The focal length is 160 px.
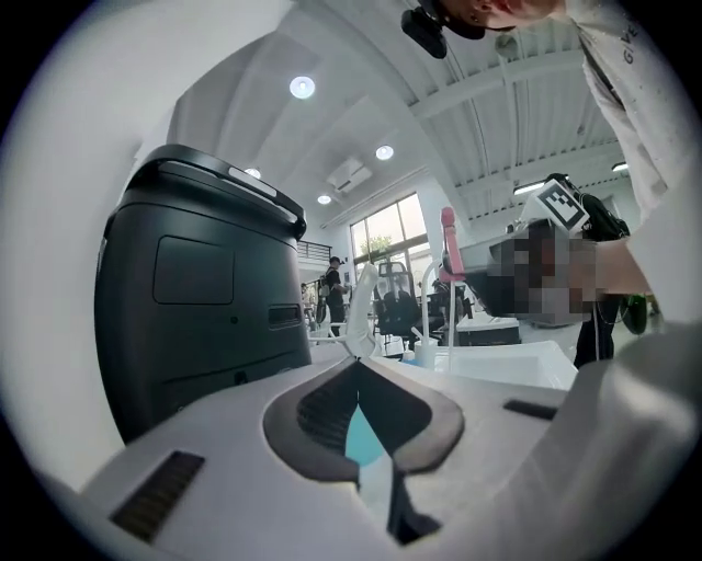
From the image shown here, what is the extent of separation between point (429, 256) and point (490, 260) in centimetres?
515.0

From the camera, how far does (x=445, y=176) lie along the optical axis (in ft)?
6.759

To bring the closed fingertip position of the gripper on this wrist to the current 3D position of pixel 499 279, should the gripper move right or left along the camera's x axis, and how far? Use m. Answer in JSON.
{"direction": "right", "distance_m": 0.179}

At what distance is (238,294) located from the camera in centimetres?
31.1

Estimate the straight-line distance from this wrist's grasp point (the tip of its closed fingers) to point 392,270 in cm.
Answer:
186.3

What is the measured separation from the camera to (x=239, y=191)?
336mm

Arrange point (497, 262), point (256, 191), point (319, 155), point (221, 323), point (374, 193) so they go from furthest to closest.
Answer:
point (374, 193), point (319, 155), point (256, 191), point (221, 323), point (497, 262)

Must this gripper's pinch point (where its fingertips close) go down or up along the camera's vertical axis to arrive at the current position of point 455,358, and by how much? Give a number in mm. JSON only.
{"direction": "down", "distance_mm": 237}

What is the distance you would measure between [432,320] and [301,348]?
131.3cm

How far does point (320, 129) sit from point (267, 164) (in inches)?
78.37

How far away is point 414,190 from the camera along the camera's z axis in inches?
197.91

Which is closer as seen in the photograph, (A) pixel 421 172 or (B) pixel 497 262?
(B) pixel 497 262

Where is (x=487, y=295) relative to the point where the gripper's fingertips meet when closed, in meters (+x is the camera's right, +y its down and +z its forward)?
(0.167, -0.031, 0.070)

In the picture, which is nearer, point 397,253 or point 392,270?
point 392,270

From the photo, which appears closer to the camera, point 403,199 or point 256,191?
point 256,191

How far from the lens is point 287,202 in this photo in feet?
1.319

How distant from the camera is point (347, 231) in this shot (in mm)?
6823

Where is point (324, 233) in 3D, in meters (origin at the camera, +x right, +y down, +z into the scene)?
(-1.267, -1.969, 7.091)

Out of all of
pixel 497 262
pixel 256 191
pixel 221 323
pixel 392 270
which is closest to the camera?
pixel 497 262

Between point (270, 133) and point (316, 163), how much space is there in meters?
1.614

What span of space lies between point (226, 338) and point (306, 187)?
20.418ft

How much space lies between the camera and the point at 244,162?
379.3 centimetres

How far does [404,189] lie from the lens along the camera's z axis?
5.081 metres

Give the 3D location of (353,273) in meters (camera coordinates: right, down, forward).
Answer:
(0.034, -0.200, 6.492)

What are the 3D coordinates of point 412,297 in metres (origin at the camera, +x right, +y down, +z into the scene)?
(0.667, 0.213, 1.769)

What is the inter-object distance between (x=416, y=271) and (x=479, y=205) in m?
2.585

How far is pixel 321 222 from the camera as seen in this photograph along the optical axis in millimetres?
6928
